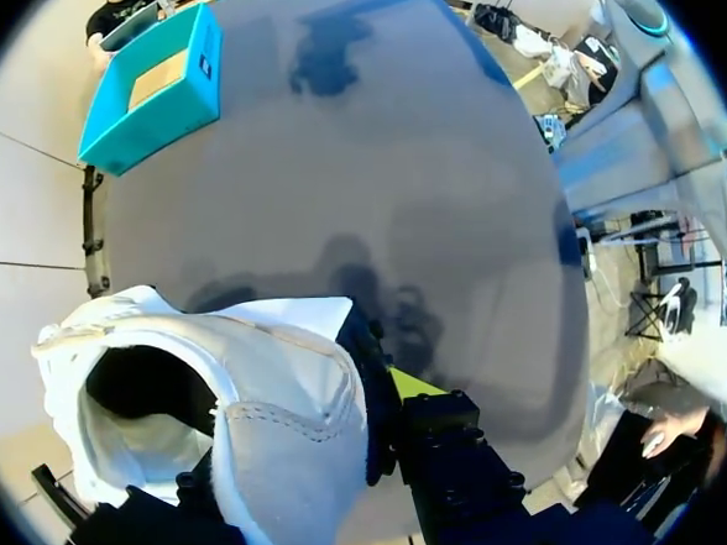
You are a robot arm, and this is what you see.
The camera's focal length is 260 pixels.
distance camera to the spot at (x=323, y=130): 39.3 centimetres
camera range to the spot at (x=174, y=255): 37.3 centimetres
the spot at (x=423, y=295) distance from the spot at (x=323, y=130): 31.8 centimetres
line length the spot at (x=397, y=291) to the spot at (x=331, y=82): 40.3 centimetres
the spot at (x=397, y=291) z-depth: 38.9 centimetres
